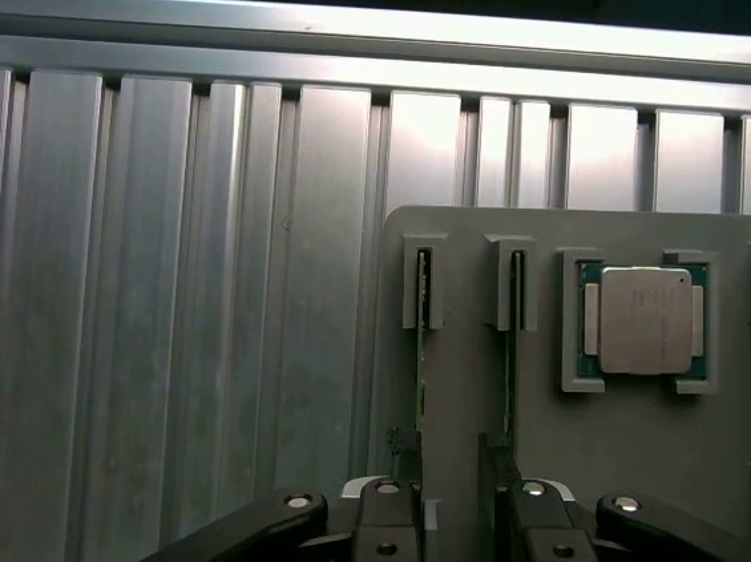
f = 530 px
Question: gripper aperture needed for the square silver processor?
Answer: around 3.7 centimeters

Question: what is distance of the square silver processor to the camera
Answer: around 20.9 centimeters

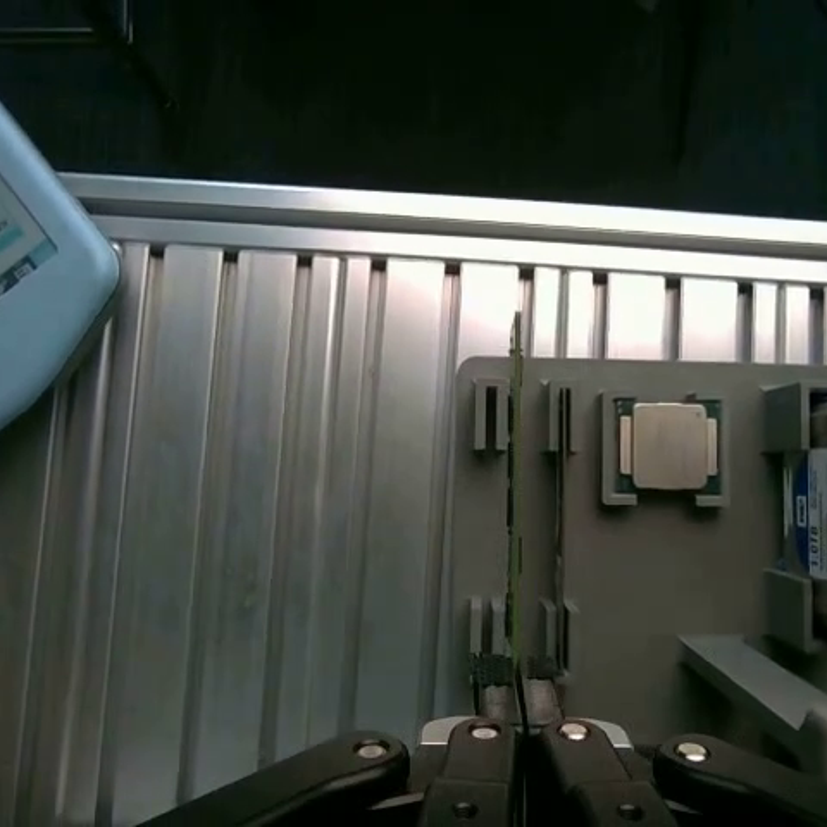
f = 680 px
Question: what is distance of the square silver processor at (672, 460) to the camera
Answer: around 33.7 centimeters

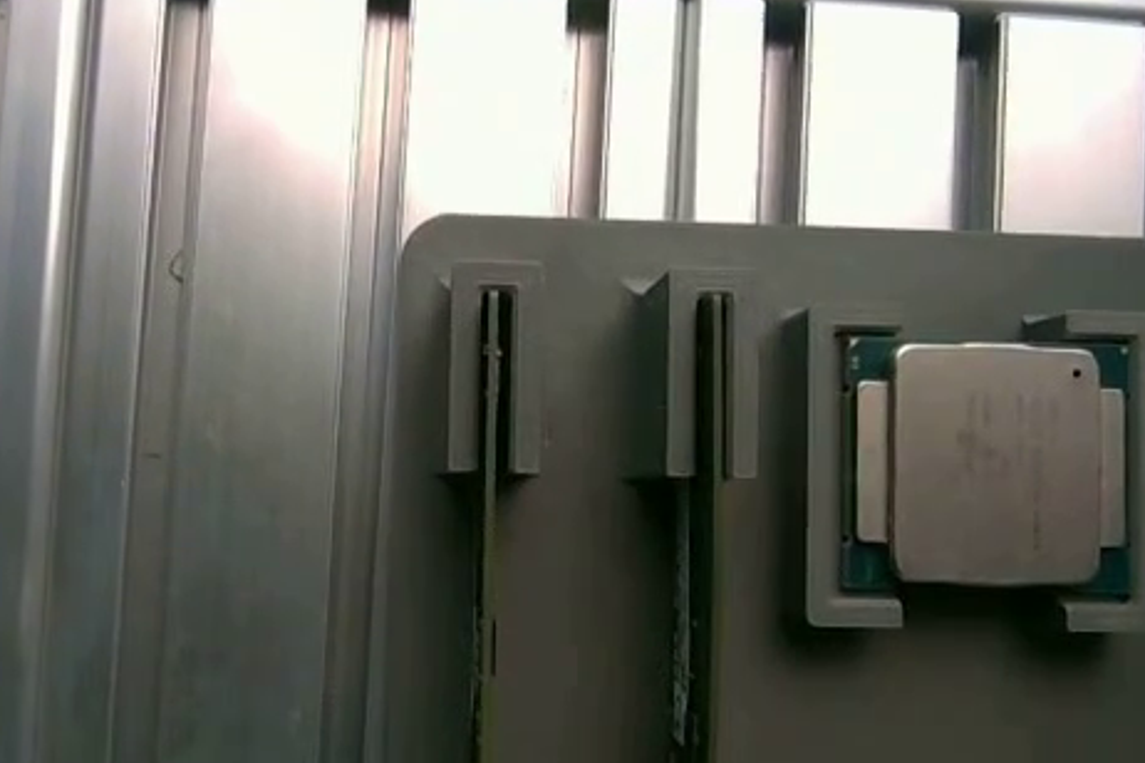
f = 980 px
Question: what is distance of the square silver processor to the camera
Answer: around 17.1 centimeters

